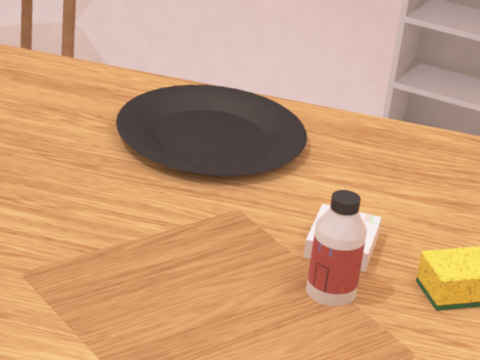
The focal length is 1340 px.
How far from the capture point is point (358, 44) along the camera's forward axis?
3925 mm

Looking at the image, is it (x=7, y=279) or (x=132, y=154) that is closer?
(x=7, y=279)

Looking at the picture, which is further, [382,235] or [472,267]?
[382,235]

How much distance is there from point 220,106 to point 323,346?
51.3 cm

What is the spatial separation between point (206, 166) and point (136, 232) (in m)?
0.160

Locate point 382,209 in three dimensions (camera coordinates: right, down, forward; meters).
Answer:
(0.169, 0.035, 1.599)

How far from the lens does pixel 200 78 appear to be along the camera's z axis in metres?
3.624

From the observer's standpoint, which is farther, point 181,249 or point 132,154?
point 132,154

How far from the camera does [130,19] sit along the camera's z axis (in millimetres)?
3915

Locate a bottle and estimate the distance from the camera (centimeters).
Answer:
[337, 251], 138.1 centimeters

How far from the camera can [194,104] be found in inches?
69.79

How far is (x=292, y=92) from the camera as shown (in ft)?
11.826

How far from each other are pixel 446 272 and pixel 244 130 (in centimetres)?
41.1

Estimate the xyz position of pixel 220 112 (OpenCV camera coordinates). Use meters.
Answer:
(-0.025, -0.088, 1.766)

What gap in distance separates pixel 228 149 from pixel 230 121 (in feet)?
0.248

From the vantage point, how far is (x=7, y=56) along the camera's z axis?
1.858 metres

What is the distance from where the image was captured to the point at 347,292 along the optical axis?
1411 mm

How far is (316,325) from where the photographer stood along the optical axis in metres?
1.383
